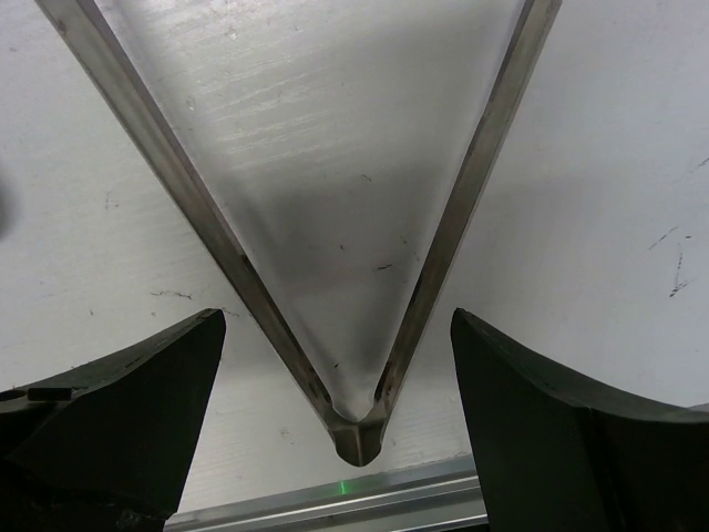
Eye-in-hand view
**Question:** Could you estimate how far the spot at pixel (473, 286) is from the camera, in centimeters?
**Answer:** Around 17.5 cm.

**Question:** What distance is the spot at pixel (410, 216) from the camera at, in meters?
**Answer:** That's 0.158 m.

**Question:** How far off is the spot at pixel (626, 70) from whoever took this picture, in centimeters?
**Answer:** Looks like 13.5 cm.

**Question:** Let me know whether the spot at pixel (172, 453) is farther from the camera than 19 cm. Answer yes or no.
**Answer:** No

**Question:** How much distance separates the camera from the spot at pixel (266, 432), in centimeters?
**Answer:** About 21.6 cm from the camera.

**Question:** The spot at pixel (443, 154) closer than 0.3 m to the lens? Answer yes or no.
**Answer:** Yes

